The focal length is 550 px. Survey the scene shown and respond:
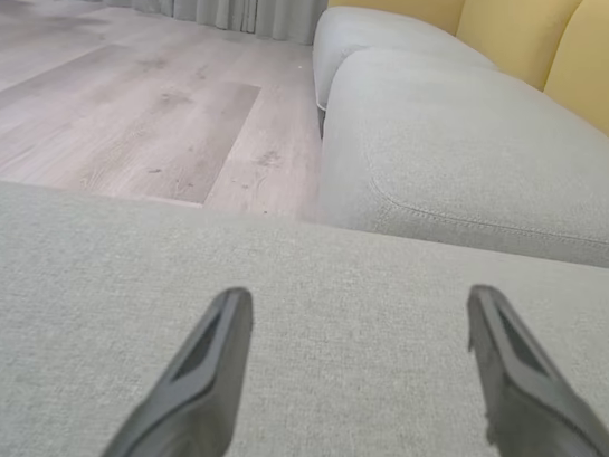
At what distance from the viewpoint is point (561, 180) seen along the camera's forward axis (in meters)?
0.680

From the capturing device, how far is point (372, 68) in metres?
1.238

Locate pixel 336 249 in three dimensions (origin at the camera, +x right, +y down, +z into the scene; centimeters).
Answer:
(2.4, 1.6, 39.3)

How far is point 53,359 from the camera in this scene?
9.95 inches

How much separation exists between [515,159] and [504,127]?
16.0cm

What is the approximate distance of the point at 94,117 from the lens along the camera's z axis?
5.488 feet

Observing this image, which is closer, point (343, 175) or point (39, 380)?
point (39, 380)

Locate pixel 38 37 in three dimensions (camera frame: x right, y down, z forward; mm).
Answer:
(-1128, -814, 2466)

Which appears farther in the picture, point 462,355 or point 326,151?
point 326,151

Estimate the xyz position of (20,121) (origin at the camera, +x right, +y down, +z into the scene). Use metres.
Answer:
(-0.764, -0.288, 1.558)

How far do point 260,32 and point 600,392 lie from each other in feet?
11.812

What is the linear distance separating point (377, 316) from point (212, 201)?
3.324 feet

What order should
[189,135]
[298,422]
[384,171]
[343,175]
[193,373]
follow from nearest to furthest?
[193,373] → [298,422] → [384,171] → [343,175] → [189,135]

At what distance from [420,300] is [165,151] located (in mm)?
1304

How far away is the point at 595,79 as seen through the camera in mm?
1277

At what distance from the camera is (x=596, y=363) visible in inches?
11.65

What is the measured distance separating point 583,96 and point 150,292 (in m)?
1.323

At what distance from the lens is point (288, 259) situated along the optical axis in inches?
14.41

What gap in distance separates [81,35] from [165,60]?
1.619ft

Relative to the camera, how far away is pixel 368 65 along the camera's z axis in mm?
1301

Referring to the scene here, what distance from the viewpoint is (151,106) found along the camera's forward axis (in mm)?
1860

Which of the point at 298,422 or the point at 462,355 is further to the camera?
the point at 462,355

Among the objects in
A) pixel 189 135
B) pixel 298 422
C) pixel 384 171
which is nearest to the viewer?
pixel 298 422
